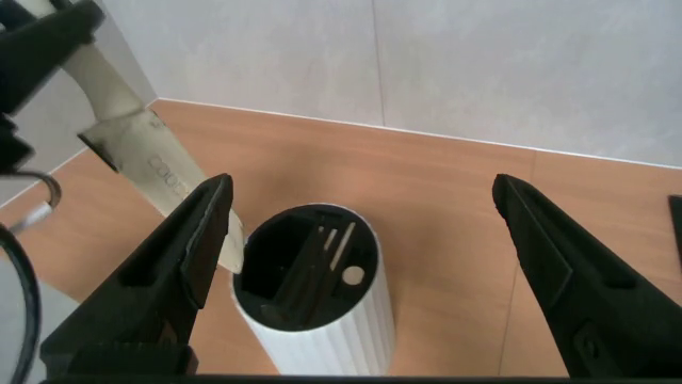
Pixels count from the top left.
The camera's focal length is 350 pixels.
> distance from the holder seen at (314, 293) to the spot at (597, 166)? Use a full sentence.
The holder seen at (314, 293) and the spot at (597, 166) sit about 58.1 centimetres from each other.
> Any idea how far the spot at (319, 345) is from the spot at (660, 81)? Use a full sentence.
The distance of the spot at (319, 345) from the spot at (660, 81) is about 59.7 centimetres.
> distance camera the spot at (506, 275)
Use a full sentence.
Measured from the camera, the spot at (506, 275) is 51.8 centimetres away.
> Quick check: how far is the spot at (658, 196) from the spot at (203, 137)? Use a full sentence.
Between the spot at (658, 196) and the spot at (203, 137), the distance is 98.4 centimetres.
